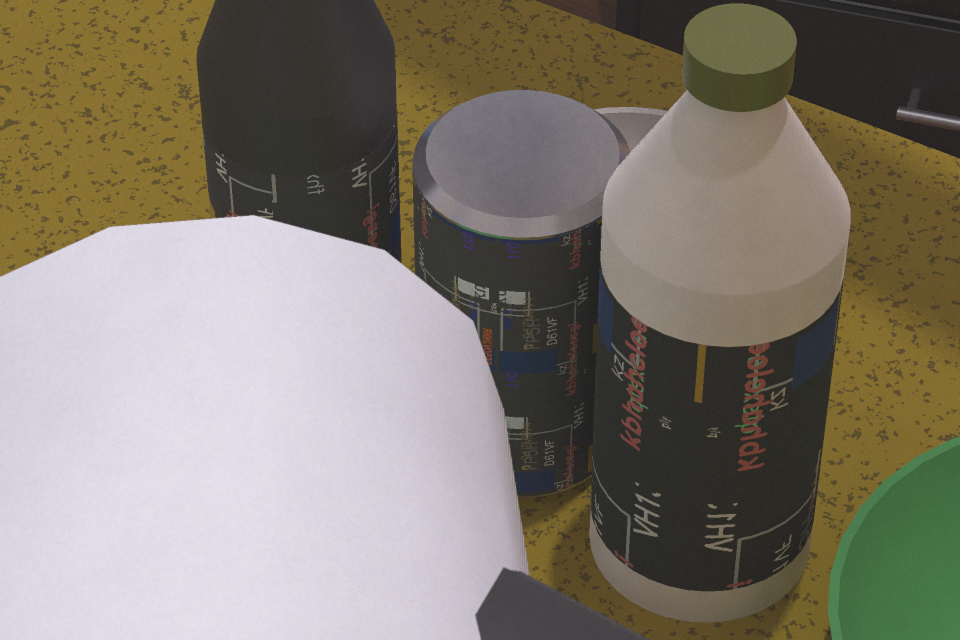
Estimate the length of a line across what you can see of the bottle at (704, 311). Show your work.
True span ≈ 6.9 cm
Edge pixels: (598, 307), (838, 318)
Apparent span = √((838 - 598)² + (318 - 307)²) = 240 px
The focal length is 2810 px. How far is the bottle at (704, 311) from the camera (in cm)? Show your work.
Depth = focal length · true span / apparent span = 2810 · 6.9 / 240 = 80.8 cm
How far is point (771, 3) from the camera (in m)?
2.271
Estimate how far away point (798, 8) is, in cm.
226.6
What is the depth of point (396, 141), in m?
0.866
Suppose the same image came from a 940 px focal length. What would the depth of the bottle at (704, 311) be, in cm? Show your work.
Depth = focal length · true span / apparent span = 940 · 6.9 / 240 = 27.0 cm
